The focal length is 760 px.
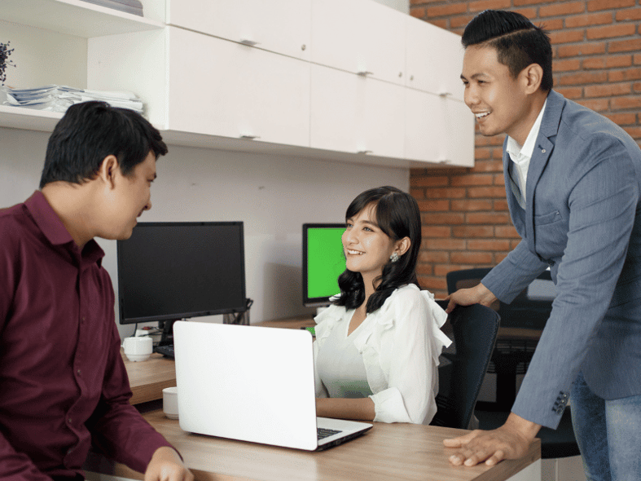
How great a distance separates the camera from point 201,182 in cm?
318

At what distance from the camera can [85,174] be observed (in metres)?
1.30

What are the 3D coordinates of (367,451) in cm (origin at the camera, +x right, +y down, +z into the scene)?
(9, 41, 150)

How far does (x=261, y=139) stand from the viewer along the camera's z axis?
288 cm

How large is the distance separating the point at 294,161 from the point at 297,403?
241 centimetres

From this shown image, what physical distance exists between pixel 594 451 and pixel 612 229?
65 cm

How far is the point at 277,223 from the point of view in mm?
3621

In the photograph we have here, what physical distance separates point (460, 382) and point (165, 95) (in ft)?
4.20

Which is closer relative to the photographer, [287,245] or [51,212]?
[51,212]

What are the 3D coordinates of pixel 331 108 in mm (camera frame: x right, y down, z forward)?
(49, -562, 3250)

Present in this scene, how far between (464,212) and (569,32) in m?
1.16

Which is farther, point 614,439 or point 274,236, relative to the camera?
point 274,236

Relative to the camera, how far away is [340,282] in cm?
228

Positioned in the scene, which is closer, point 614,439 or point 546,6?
point 614,439

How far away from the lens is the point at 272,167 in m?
3.60

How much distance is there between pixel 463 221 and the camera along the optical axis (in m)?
4.55

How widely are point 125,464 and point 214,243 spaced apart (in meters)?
1.55

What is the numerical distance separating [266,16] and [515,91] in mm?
1496

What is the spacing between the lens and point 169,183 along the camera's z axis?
3.02 metres

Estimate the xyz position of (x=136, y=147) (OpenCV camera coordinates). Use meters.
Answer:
(-0.32, -0.16, 1.32)

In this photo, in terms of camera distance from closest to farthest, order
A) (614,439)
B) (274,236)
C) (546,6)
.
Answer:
(614,439) < (274,236) < (546,6)

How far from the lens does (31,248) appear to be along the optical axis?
126 cm

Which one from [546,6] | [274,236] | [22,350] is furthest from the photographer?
[546,6]
